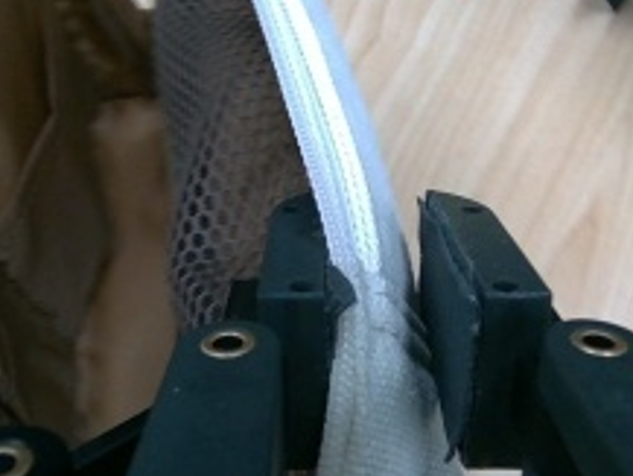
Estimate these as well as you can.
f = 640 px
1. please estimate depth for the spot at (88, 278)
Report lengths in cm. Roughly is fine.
Somewhere near 21 centimetres.
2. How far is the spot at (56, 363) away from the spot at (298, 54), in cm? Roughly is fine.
About 13 centimetres, straight-line.
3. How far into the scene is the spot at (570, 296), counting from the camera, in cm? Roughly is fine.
19 centimetres from the camera.
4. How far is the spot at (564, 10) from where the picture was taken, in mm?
About 280 millimetres.
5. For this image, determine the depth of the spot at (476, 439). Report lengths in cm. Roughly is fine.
It's roughly 9 centimetres from the lens.
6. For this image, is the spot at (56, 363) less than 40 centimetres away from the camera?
Yes
